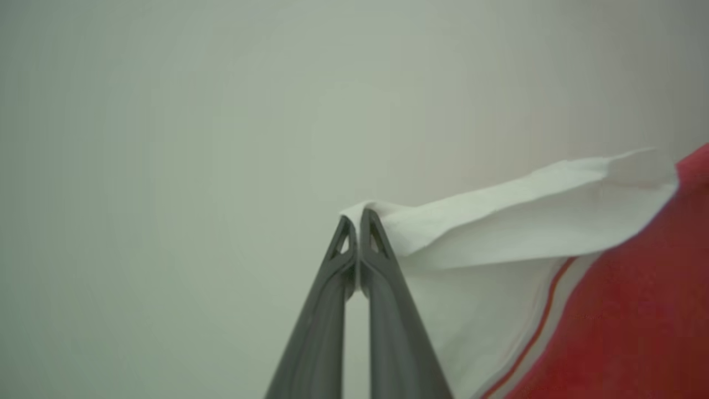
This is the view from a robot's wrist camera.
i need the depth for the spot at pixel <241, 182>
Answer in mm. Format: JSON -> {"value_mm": 330}
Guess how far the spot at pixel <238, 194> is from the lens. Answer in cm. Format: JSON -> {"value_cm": 33.0}
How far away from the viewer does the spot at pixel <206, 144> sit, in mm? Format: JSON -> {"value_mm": 324}
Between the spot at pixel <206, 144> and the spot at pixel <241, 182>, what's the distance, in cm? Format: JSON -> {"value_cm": 6.2}
